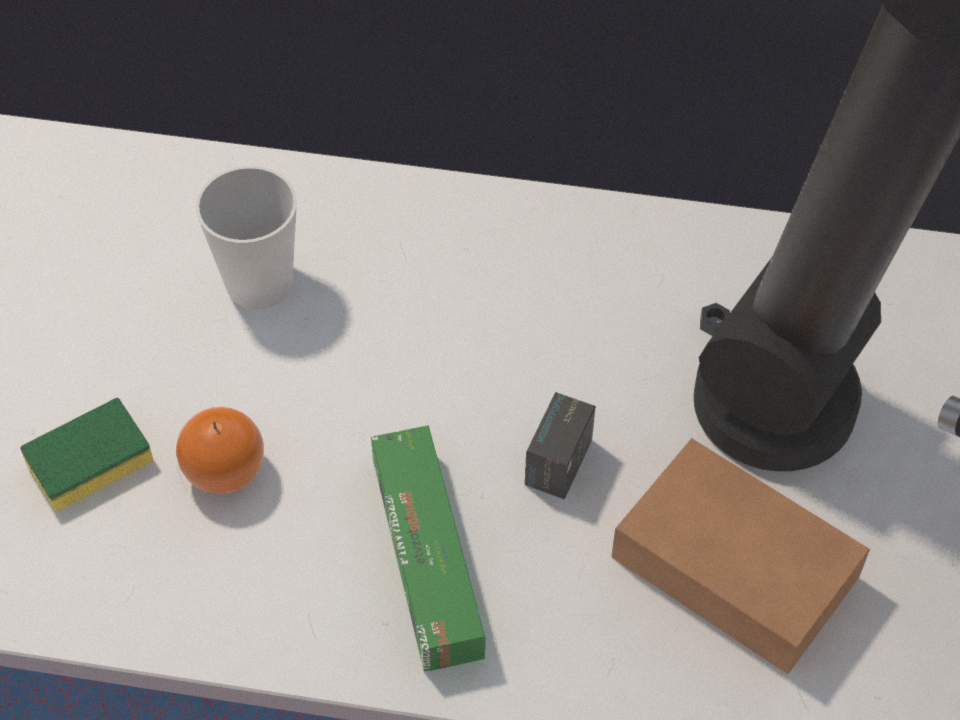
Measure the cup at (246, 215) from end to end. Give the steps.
True span ≈ 13.0 cm
Edge pixels: (246, 166), (246, 307)
Span in pixels = 307 − 166 = 141 px
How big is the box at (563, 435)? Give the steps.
True span ≈ 8.2 cm
Edge pixels: (539, 489), (579, 401)
Span in pixels = √((579 − 539)² + (489 − 401)²) = 97 px
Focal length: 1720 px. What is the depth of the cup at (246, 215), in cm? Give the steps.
Distance from the camera = focal length × true span / span in pixels = 1720 × 13.0 / 141 = 158.6 cm
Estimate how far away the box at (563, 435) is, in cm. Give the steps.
Distance from the camera = focal length × true span / span in pixels = 1720 × 8.2 / 97 = 145.4 cm
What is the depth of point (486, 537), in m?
1.448
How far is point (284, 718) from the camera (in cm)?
222.8
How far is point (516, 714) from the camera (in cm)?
135.6
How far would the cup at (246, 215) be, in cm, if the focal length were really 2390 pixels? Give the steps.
Distance from the camera = focal length × true span / span in pixels = 2390 × 13.0 / 141 = 220.4 cm
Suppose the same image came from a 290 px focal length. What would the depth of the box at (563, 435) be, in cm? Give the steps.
Distance from the camera = focal length × true span / span in pixels = 290 × 8.2 / 97 = 24.5 cm
